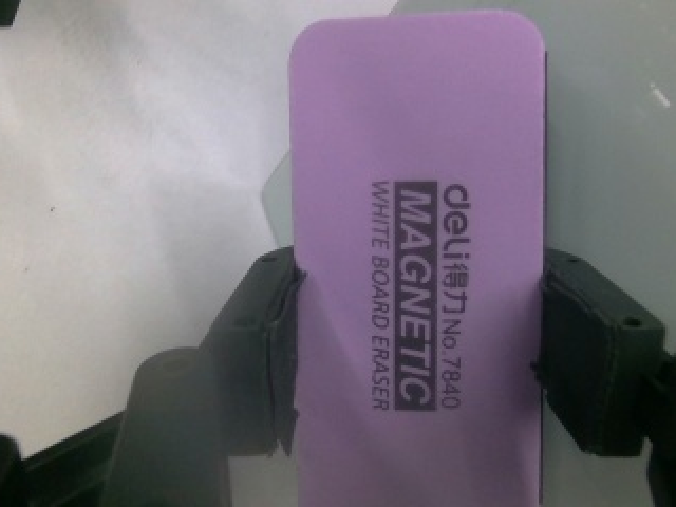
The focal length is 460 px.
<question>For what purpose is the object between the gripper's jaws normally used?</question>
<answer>It is normally used to wipe marker writing off a whiteboard.</answer>
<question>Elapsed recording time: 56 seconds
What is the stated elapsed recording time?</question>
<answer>The stated elapsed recording time is 56 seconds.</answer>
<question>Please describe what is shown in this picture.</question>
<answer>A purple magnetic whiteboard eraser with dark printed lettering is positioned between the two dark jaws of a gripper, above a white and grey-green background.</answer>
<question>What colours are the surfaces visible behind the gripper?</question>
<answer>White and grey-green.</answer>
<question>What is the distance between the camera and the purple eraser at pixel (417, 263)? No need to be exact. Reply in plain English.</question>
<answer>The camera is 8cm from the purple eraser at pixel (417, 263).</answer>
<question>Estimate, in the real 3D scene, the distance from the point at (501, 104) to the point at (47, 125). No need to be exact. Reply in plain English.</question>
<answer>Just about 19cm.</answer>
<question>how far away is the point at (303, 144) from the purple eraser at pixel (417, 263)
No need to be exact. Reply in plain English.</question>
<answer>roughly 3cm</answer>
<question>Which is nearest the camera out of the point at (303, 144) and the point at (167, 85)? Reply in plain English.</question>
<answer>The point at (303, 144) sits closer.</answer>
